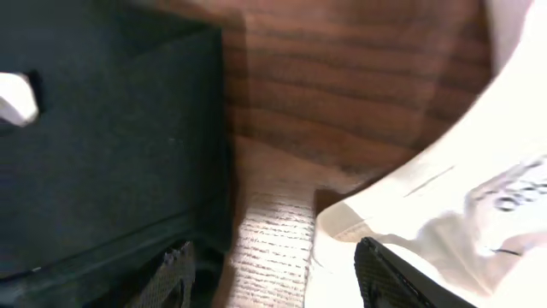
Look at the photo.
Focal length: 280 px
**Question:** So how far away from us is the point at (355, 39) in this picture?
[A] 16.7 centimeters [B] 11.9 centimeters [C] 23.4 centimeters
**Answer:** B

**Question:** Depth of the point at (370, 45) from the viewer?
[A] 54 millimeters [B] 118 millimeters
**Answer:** B

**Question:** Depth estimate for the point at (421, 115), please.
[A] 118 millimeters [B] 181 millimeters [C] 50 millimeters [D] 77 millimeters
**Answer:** A

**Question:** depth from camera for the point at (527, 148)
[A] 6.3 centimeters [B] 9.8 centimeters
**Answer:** B

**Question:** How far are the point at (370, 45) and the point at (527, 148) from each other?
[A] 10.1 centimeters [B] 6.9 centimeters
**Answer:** B

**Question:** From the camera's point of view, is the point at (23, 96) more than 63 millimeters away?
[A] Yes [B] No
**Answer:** A

